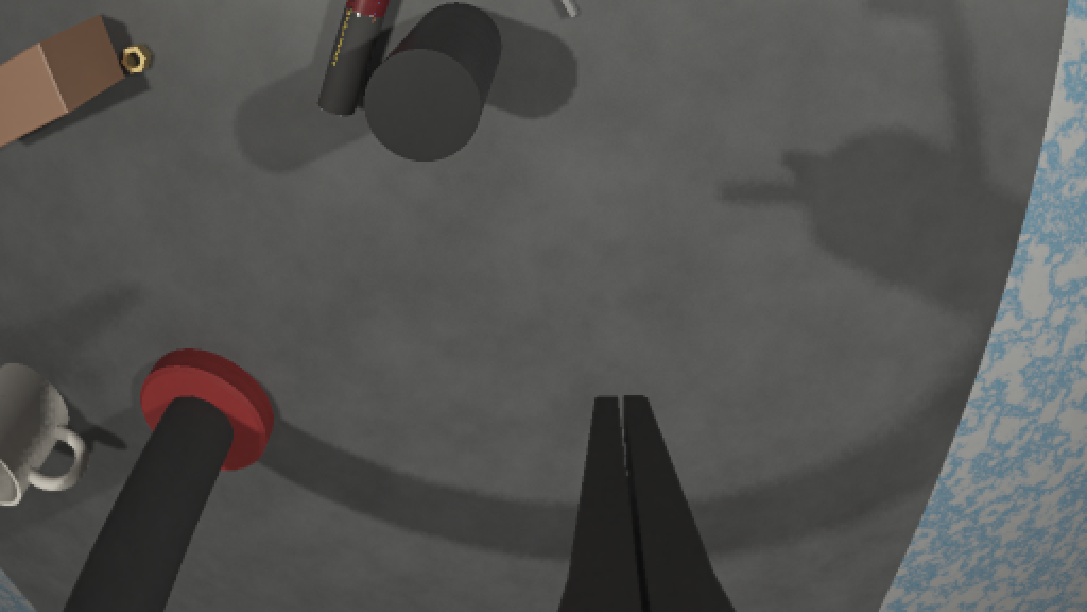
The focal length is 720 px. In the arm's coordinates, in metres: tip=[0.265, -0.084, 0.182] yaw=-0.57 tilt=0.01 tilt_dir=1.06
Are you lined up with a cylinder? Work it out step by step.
Cylinder: at (434, 83)
Going straight down, the gripper lands at: (587, 70)
Offset right in the image: about -0.054 m
Offset up in the image: about 0.020 m
Image right, in the arm's axes = (cos(yaw), sin(yaw)) = (cos(-0.57), sin(-0.57)) = (0.842, -0.540)
Image up, in the arm's axes = (-sin(yaw), cos(yaw)) = (0.540, 0.842)
Move = offset right * image right + offset up * image up = -0.054 * (0.842, -0.540) + 0.020 * (0.540, 0.842) = (-0.035, 0.046) m
Target = tip + move = (0.265, -0.084) + (-0.035, 0.046) = (0.230, -0.038) m
Length of the move = sqrt((-0.035)^2 + 0.046^2) = 0.058 m
Lined up (within 0.02 m)? 0.058 >= 0.02, so no
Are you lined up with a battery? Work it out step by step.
Battery: at (355, 41)
Going straight down, the gripper lands at: (587, 70)
Offset right in the image: about -0.100 m
Offset up in the image: about 0.021 m
Image right, in the arm's axes = (cos(yaw), sin(yaw)) = (cos(-0.57), sin(-0.57)) = (0.842, -0.540)
Image up, in the arm's axes = (-sin(yaw), cos(yaw)) = (0.540, 0.842)
Move = offset right * image right + offset up * image up = -0.100 * (0.842, -0.540) + 0.021 * (0.540, 0.842) = (-0.073, 0.072) m
Target = tip + move = (0.265, -0.084) + (-0.073, 0.072) = (0.192, -0.012) m
Length of the move = sqrt((-0.073)^2 + 0.072^2) = 0.103 m
Lined up (within 0.02 m)? 0.103 >= 0.02, so no
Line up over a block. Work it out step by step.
Block: at (26, 92)
Going straight down, the gripper lands at: (587, 70)
Offset right in the image: about -0.257 m
Offset up in the image: about 0.025 m (measured parallel to the ground, though from here the point appears below the landing spot)
Image right, in the arm's axes = (cos(yaw), sin(yaw)) = (cos(-0.57), sin(-0.57)) = (0.842, -0.540)
Image up, in the arm's axes = (-sin(yaw), cos(yaw)) = (0.540, 0.842)
Move = offset right * image right + offset up * image up = -0.257 * (0.842, -0.540) + 0.025 * (0.540, 0.842) = (-0.203, 0.160) m
Target = tip + move = (0.265, -0.084) + (-0.203, 0.160) = (0.062, 0.076) m
Length of the move = sqrt((-0.203)^2 + 0.160^2) = 0.258 m
Lined up already (within 0.02 m)? 0.258 >= 0.02, so no
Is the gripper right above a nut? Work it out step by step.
Nut: at (130, 58)
Going straight down, the gripper lands at: (587, 70)
Offset right in the image: about -0.227 m
Offset up in the image: about 0.022 m
Image right, in the arm's axes = (cos(yaw), sin(yaw)) = (cos(-0.57), sin(-0.57)) = (0.842, -0.540)
Image up, in the arm's axes = (-sin(yaw), cos(yaw)) = (0.540, 0.842)
Move = offset right * image right + offset up * image up = -0.227 * (0.842, -0.540) + 0.022 * (0.540, 0.842) = (-0.179, 0.141) m
Target = tip + move = (0.265, -0.084) + (-0.179, 0.141) = (0.086, 0.057) m
Length of the move = sqrt((-0.179)^2 + 0.141^2) = 0.228 m
Lined up (within 0.02 m)? 0.228 >= 0.02, so no
